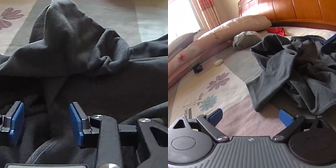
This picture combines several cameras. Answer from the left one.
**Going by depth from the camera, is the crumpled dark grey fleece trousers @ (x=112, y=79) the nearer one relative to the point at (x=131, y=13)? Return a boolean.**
True

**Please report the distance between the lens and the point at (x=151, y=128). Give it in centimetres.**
Approximately 9.2 centimetres

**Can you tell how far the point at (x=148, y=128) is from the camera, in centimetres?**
Approximately 9.0 centimetres

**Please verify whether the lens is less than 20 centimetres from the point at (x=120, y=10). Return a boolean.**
False

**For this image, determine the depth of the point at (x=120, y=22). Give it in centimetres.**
Approximately 42.4 centimetres

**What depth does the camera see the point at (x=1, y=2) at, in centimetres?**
Approximately 51.0 centimetres

